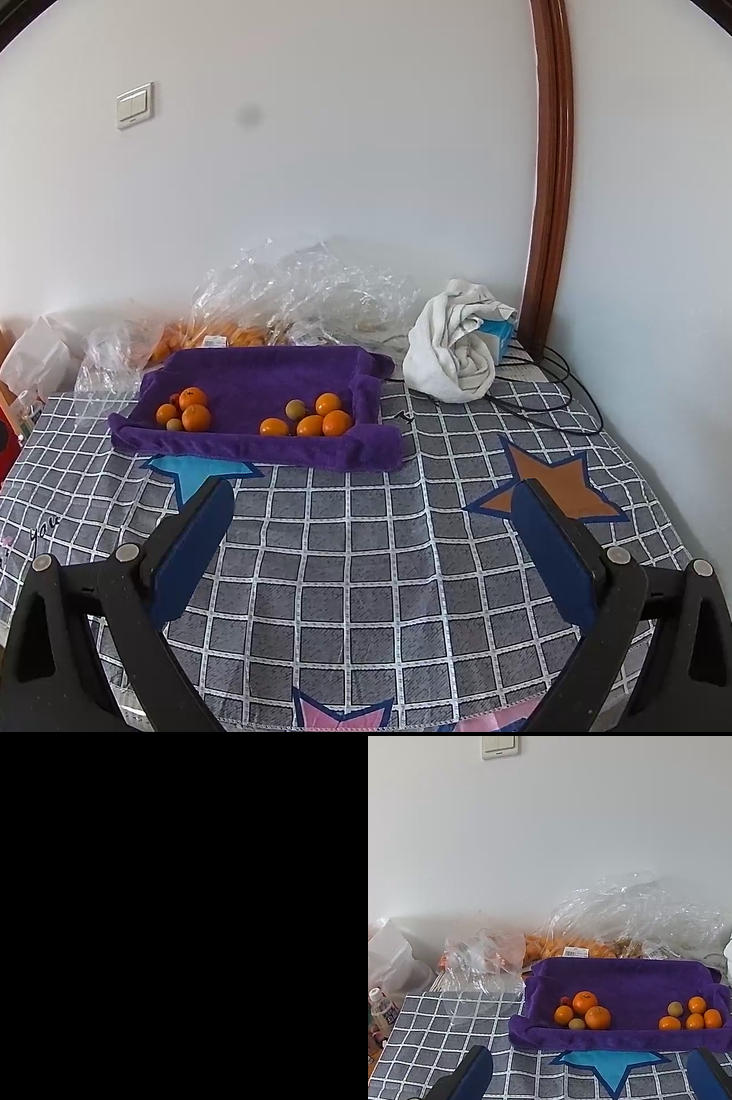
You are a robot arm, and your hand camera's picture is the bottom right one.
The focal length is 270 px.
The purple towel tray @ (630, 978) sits 52.7 cm from the camera.
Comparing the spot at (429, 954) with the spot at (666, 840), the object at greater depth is the spot at (429, 954).
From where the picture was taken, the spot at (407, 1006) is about 47.9 cm away.
